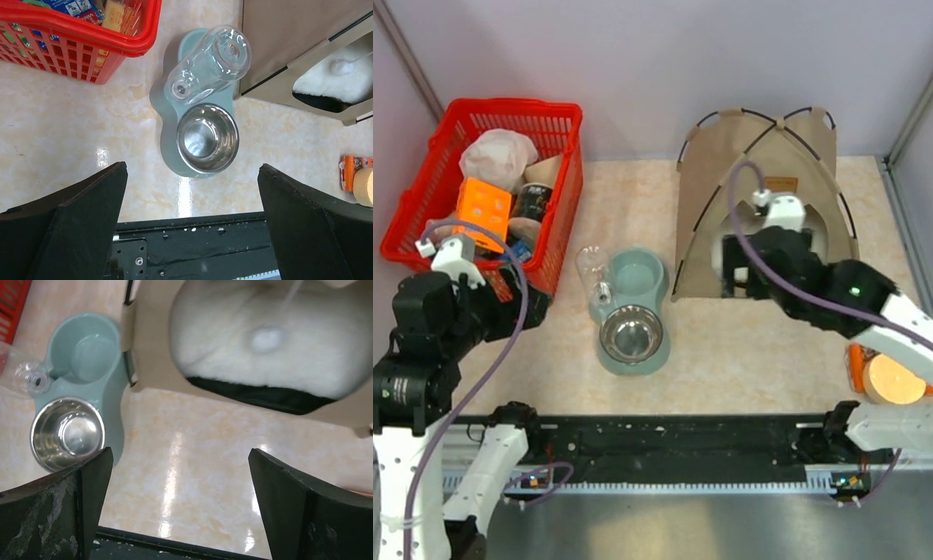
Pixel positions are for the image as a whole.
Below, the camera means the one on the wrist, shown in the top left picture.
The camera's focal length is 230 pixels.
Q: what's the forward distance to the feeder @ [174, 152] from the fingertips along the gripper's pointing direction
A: 16.7 centimetres
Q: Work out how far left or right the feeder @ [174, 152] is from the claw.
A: 2.9 centimetres to the left
